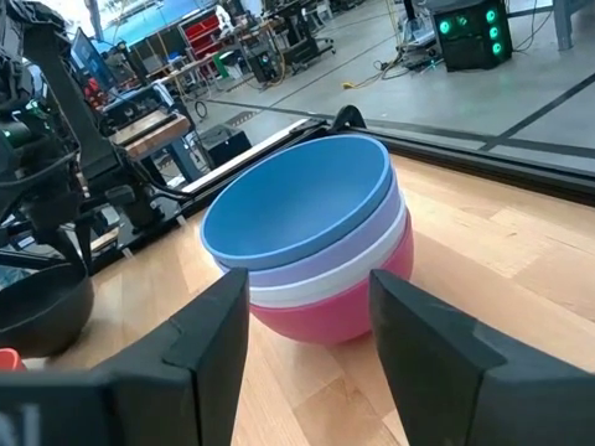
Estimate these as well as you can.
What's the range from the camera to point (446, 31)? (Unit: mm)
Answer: 3275
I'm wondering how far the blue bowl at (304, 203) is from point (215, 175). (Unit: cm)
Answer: 44.1
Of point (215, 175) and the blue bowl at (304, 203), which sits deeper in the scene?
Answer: point (215, 175)
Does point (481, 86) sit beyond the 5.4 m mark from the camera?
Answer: no
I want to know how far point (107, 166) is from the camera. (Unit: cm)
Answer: 59.4
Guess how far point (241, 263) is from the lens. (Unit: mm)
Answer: 248
